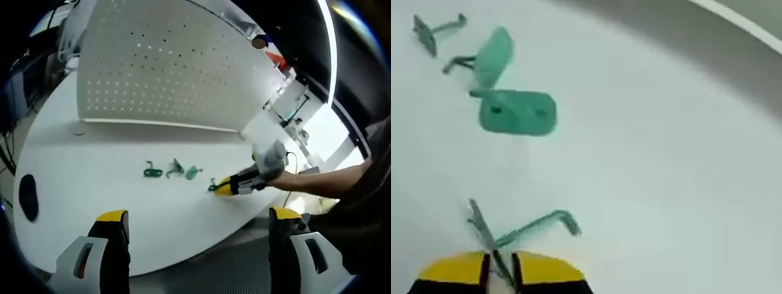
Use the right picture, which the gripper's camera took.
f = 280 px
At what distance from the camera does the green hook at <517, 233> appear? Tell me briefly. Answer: Roughly 127 mm from the viewpoint.
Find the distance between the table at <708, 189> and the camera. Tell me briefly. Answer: About 144 mm from the camera.
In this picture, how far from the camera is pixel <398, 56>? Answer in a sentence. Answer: Pixel <398, 56> sits about 183 mm away.
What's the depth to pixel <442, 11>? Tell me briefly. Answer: Maybe 210 mm.
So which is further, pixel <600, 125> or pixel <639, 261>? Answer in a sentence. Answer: It's pixel <600, 125>.
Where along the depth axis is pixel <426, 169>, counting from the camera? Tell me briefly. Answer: Looks like 140 mm.
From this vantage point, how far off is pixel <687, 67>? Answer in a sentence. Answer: The camera is 184 mm from pixel <687, 67>.
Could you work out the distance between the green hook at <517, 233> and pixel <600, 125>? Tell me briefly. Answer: Straight line: 73 mm.
